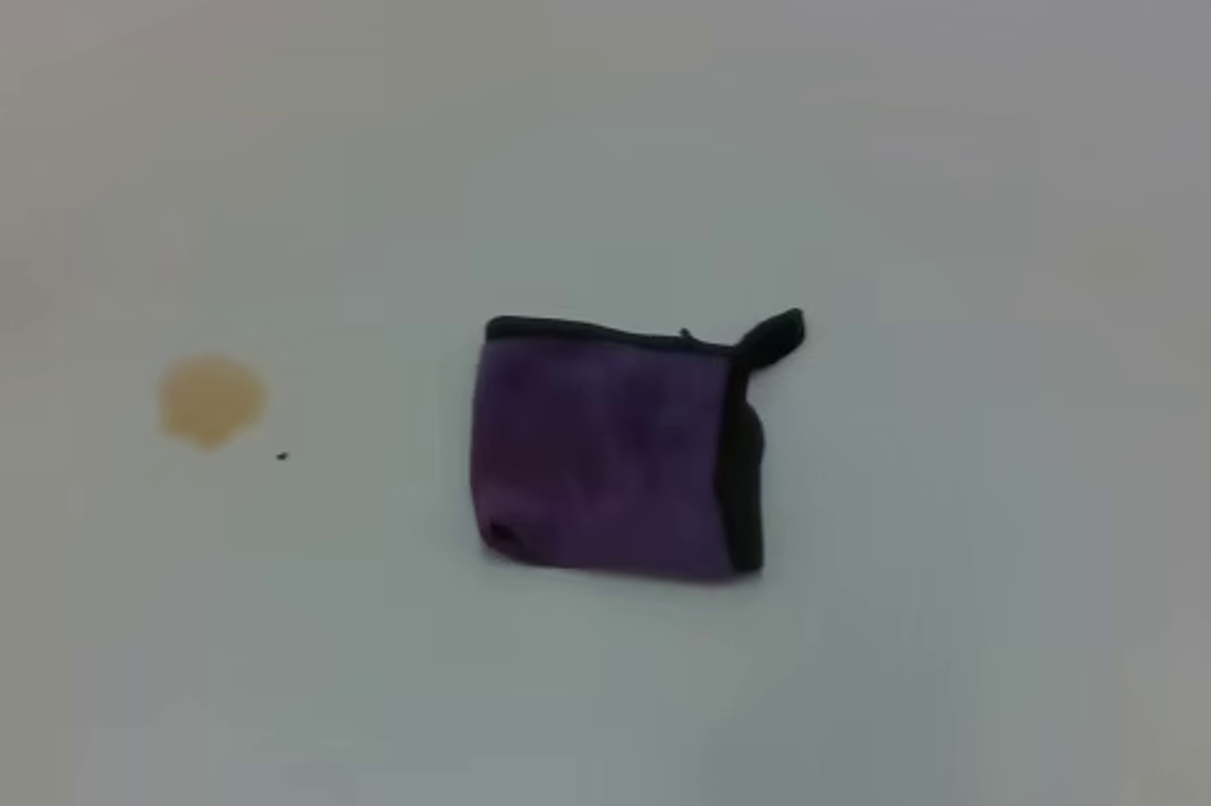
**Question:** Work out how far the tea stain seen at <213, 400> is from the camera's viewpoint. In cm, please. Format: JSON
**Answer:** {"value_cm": 61.6}

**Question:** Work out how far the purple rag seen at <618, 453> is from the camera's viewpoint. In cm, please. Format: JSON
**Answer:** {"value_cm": 57.3}

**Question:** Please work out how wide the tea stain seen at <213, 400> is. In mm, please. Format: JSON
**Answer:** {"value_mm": 43}

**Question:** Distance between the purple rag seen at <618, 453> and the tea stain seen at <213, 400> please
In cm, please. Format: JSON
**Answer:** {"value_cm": 16.7}

